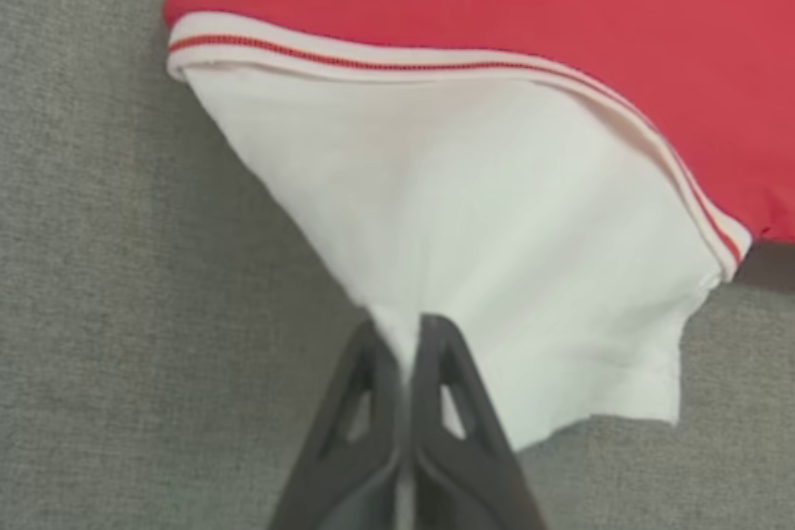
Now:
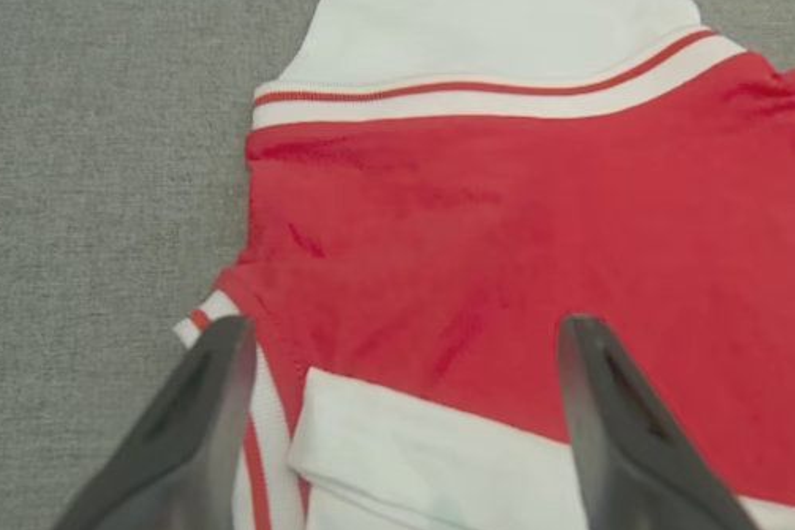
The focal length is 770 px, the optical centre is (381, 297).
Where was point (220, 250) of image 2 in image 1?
out of view
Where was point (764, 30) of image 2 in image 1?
out of view
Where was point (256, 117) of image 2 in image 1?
out of view
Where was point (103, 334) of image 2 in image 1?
out of view
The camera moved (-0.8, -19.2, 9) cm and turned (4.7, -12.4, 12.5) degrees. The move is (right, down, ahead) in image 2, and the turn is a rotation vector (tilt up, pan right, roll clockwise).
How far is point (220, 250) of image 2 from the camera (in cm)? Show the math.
Match in image 1: out of view, so can't triangulate
Depth ≈ 20.3 cm
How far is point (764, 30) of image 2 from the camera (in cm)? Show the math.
Match in image 1: out of view, so can't triangulate
Depth ≈ 27.8 cm
